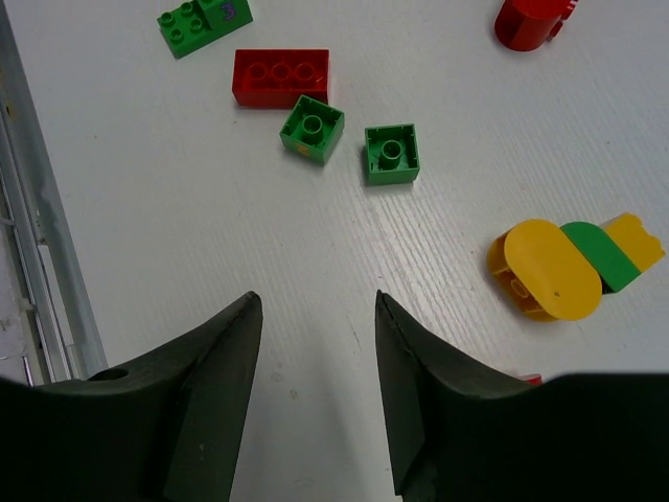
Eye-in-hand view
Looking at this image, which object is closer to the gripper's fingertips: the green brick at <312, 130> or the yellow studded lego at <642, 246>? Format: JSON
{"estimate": "green brick"}

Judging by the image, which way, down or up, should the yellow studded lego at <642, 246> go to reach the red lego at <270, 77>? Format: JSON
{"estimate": "up"}

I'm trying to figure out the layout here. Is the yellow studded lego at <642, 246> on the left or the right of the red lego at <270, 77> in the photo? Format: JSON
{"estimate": "right"}

